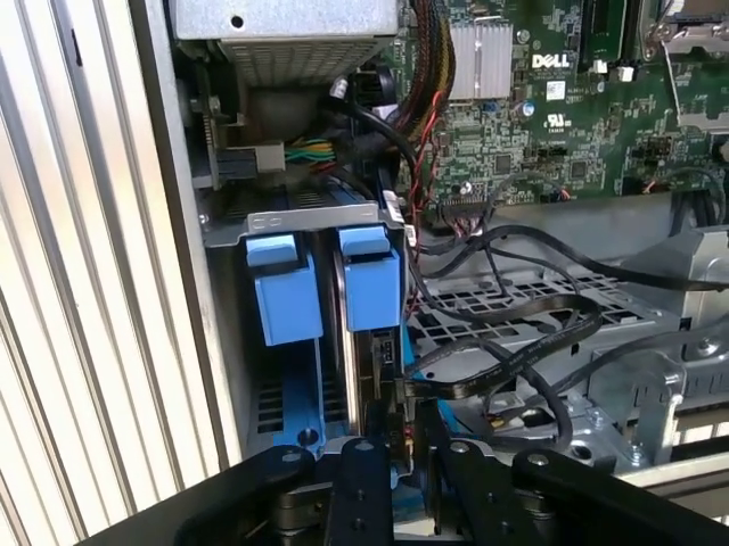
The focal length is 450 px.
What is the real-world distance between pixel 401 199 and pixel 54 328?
23.8 centimetres

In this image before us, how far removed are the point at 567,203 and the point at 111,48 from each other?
0.318m

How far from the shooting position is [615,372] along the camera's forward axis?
248 mm

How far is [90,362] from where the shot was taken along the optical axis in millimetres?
302

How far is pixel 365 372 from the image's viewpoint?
18.0 centimetres

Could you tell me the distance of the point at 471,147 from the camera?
296mm

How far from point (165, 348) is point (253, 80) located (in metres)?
0.190

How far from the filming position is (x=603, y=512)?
0.283 feet

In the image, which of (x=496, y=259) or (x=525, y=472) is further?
(x=496, y=259)

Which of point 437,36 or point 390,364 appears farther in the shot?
point 437,36

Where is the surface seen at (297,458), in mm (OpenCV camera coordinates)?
(-15, 41, 103)

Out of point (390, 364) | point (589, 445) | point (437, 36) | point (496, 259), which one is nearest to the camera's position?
point (390, 364)

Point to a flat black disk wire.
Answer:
[501, 366]

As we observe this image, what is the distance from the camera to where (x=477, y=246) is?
1.013ft

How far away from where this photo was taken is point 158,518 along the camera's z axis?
0.267 feet

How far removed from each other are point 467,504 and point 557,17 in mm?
304

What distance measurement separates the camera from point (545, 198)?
1.036ft

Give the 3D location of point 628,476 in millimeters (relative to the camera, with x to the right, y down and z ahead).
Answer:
(122, 92, 207)
